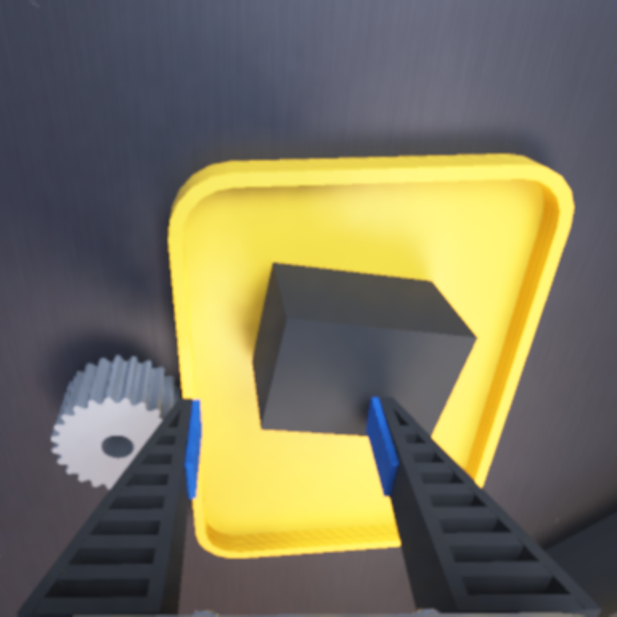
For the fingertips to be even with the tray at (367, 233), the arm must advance 3 centimetres.
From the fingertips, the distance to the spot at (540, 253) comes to 9 centimetres.
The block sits 3 centimetres from the gripper's fingertips.
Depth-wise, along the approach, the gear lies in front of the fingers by 1 centimetre.
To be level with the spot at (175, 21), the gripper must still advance 3 centimetres.
